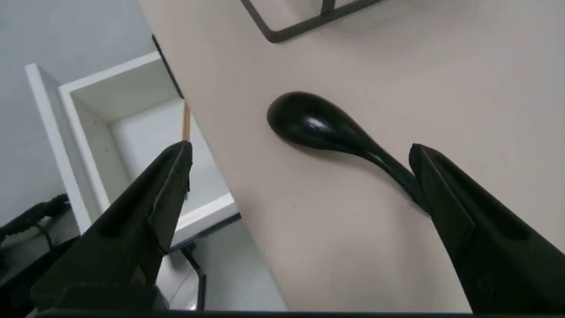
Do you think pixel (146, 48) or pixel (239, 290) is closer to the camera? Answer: pixel (239, 290)
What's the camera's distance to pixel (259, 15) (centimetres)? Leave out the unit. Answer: 27
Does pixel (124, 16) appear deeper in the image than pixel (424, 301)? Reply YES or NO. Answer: YES
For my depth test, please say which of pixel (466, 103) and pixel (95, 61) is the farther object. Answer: pixel (95, 61)
